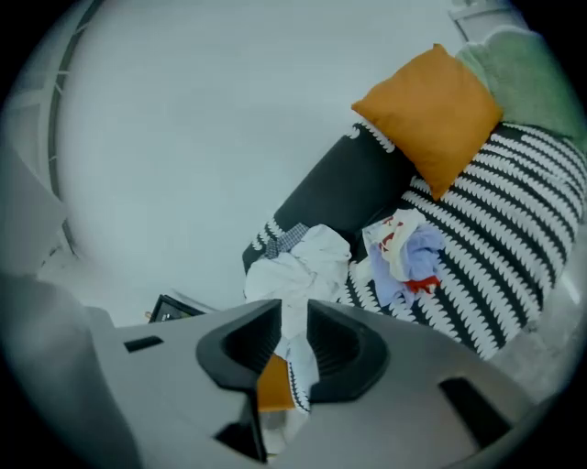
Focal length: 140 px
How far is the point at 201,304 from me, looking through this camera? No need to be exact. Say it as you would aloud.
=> Ninety centimetres.
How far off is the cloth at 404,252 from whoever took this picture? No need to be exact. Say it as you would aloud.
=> Twenty-four centimetres.
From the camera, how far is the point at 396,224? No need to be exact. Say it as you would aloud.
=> Twenty-nine centimetres.
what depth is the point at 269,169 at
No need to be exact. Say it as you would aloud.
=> Forty-four centimetres.
